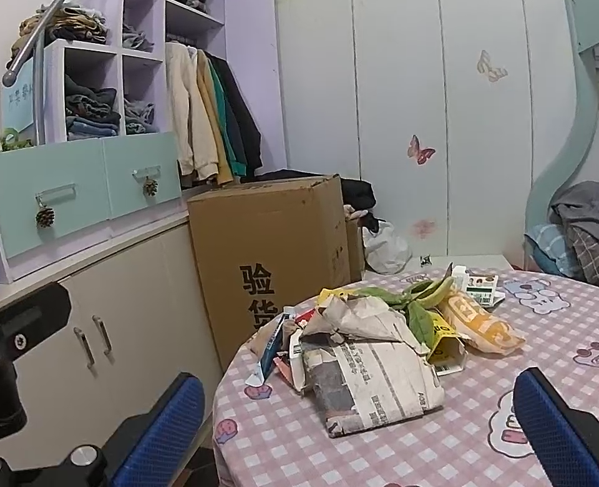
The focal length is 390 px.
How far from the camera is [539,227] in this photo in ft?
4.751

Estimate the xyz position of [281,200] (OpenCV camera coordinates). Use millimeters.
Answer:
(-52, -122, 1097)

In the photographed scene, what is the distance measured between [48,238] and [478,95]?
1653 millimetres

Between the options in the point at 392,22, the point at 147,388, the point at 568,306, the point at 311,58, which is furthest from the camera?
the point at 311,58

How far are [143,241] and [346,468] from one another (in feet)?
3.068

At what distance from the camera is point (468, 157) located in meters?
1.546

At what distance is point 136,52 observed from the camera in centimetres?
109.5

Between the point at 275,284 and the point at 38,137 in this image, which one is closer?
the point at 38,137

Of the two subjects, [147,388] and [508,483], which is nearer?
[508,483]

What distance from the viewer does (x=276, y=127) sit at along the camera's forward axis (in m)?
1.702

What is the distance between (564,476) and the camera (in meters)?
0.061

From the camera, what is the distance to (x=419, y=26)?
145.3cm

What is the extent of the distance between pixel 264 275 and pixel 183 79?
0.770m

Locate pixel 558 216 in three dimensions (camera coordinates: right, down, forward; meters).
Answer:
(1.070, -0.126, 1.345)

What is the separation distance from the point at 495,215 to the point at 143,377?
1.530 m

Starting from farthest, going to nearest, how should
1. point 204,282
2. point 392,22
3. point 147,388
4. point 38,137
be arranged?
point 392,22
point 204,282
point 147,388
point 38,137

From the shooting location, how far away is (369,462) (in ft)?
0.831

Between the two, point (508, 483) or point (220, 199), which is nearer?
point (508, 483)

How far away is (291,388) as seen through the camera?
1.207 ft

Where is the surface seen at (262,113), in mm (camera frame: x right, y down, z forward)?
(-181, -591, 1691)

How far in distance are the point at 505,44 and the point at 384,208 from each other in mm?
953

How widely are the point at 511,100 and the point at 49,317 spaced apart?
1760 millimetres

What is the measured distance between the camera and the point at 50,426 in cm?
64.4
